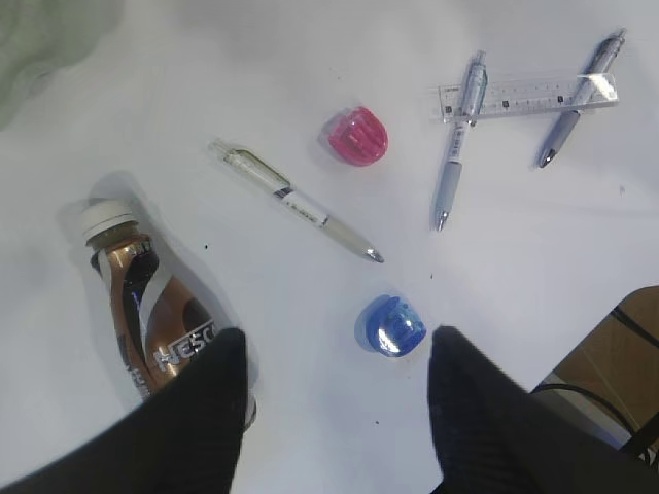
Pixel (130,151) is how far from the camera in millimeters? Roughly is fine. Number only.
347
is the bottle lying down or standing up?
It's lying on its side on the white surface.
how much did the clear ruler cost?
There's no way to tell the ruler's price from the photo.
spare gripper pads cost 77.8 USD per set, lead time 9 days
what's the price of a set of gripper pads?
A set of gripper pads costs 77.8 USD.
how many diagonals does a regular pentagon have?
five diagonals
Distance of the blue pencil sharpener at (391,324) from the lens in millimeters? Roughly is fine. Number only.
366
Depth reading at pixel (629,39) in millimeters? Roughly is fine. Number only.
443
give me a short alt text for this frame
Wrist-camera view of a white table with pens, a clear ruler, a bottle and two small pink and blue items, with dark gripper fingers at the bottom.
